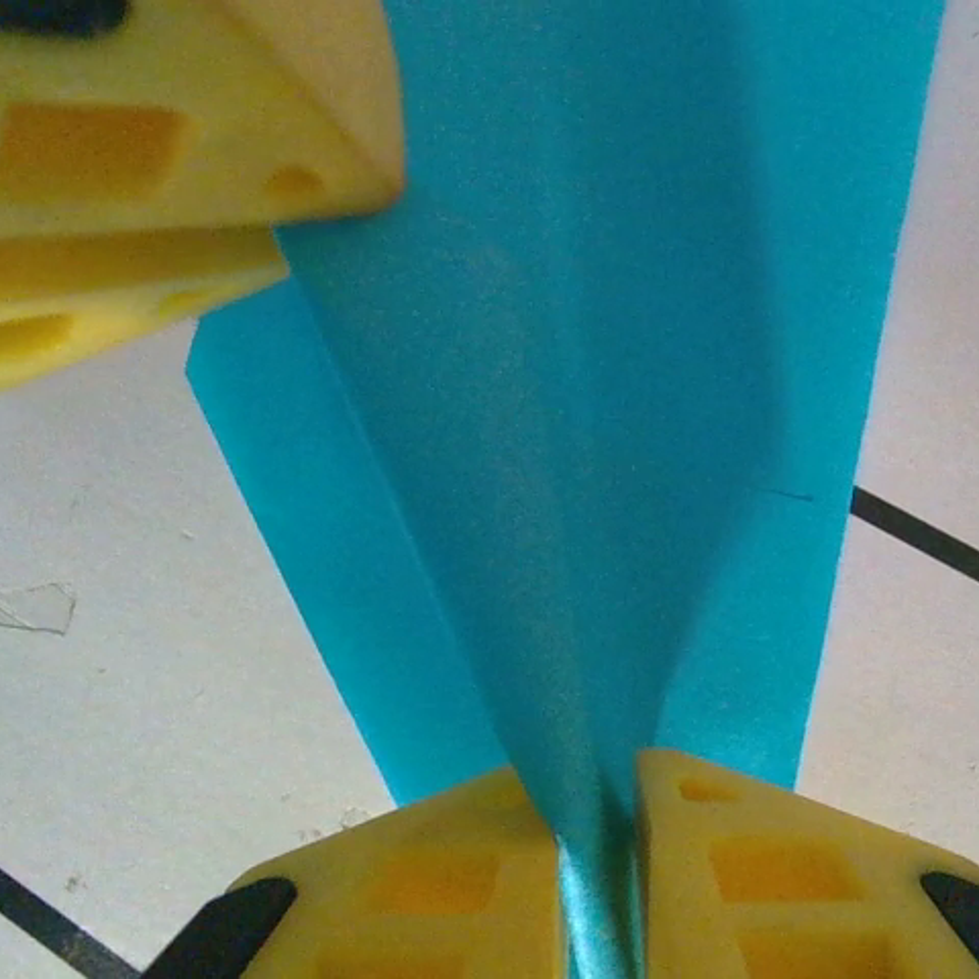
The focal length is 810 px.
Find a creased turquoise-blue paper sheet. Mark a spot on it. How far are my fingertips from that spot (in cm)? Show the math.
Where the fingertips would meet: at (600, 795), depth ≈ 9.3 cm
Creased turquoise-blue paper sheet: at (539, 423), depth ≈ 10.6 cm
Ahead = object depth − fingertip depth = 10.6 − 9.3 = 1.3 cm
Right of the fingertips ≈ -0.8 cm
Down from the fingertips ≈ -4.4 cm
Distance = √(ahead² + right² + down²) = √(1.3² + (-0.8)² + (-4.4)²) = 4.7 cm
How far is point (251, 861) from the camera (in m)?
0.102
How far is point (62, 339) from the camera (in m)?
0.070
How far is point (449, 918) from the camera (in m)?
0.059
